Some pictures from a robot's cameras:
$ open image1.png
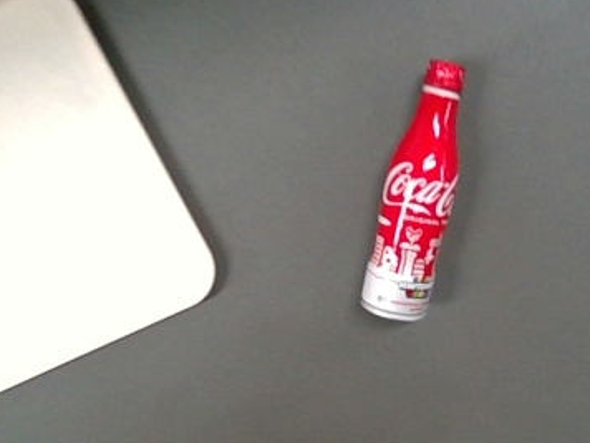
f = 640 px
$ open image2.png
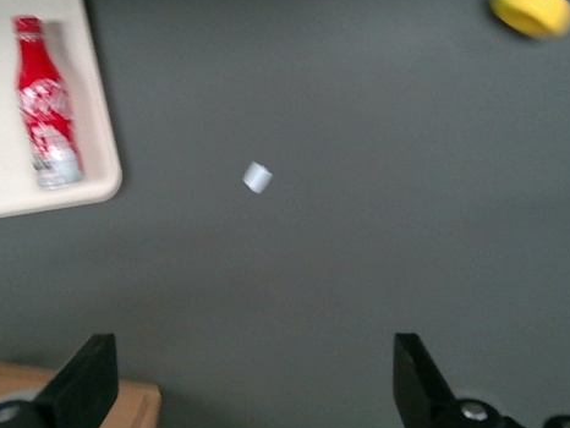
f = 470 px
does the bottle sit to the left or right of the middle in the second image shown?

left

